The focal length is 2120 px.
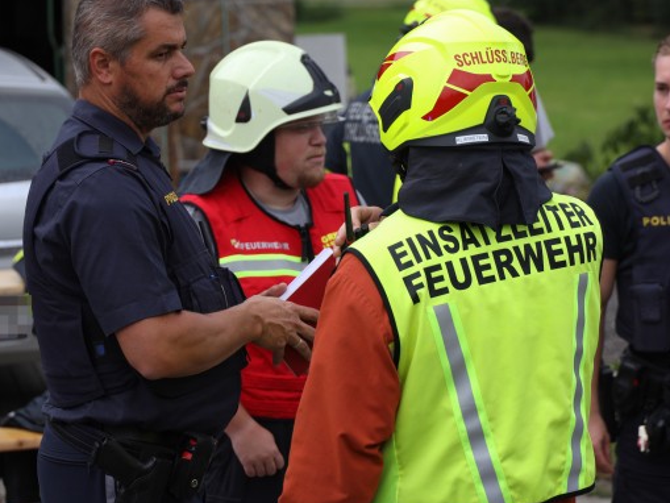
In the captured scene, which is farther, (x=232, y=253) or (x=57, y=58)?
(x=57, y=58)

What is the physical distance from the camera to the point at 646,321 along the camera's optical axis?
670cm

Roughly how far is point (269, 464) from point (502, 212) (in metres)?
1.95

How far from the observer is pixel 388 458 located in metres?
4.18

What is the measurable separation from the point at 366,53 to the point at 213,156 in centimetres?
4445

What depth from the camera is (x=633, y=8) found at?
211 ft

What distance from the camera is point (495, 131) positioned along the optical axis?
4.20 metres

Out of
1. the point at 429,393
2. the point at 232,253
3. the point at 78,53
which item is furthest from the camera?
the point at 232,253

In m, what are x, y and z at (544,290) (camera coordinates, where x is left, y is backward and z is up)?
(-0.42, -4.27, -0.08)

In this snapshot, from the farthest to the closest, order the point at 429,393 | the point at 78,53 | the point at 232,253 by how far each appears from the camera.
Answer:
1. the point at 232,253
2. the point at 78,53
3. the point at 429,393

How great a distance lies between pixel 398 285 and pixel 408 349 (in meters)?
0.13

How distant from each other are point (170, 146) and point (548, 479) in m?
8.27

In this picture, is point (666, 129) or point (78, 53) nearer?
point (78, 53)

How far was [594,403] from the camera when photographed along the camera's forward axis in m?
6.99

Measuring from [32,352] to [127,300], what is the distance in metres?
6.14

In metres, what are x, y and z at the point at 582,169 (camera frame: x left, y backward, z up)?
(-2.12, -18.20, 0.71)

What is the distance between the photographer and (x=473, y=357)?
4112 mm

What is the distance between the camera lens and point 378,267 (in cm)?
405

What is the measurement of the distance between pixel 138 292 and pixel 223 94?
6.00 ft

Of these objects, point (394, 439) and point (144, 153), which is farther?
point (144, 153)

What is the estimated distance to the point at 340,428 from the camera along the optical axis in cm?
406

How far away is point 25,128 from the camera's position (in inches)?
471

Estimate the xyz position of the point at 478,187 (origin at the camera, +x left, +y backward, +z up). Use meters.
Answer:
(-0.28, -4.19, 0.13)
